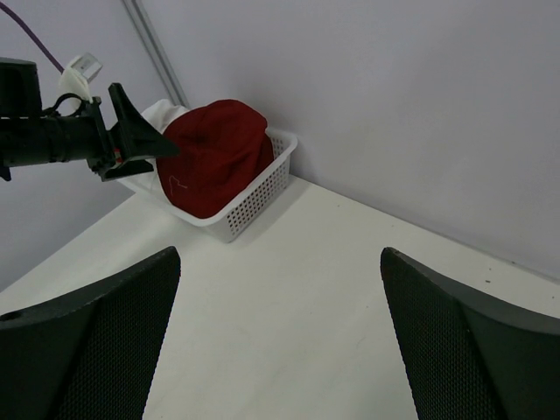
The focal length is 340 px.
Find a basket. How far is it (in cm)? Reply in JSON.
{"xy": [234, 218], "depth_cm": 60.5}
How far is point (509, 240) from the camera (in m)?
0.486
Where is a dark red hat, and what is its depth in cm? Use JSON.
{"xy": [222, 140], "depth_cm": 57.5}
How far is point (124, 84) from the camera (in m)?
0.796
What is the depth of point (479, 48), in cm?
35.5
